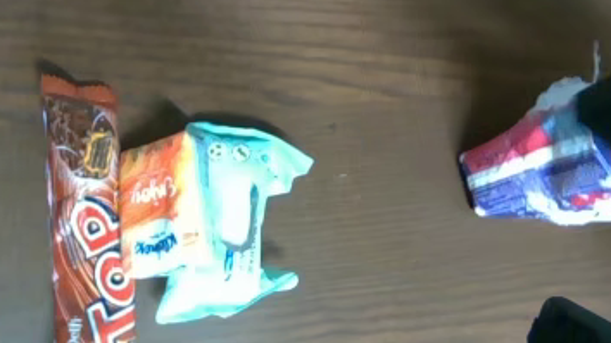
The camera is separated from point (16, 54) by 338 millimetres.
The camera is separated from point (142, 333) by 338 millimetres.
The camera is separated from point (480, 262) by 431 millimetres.
The camera is separated from point (76, 249) by 315 millimetres.
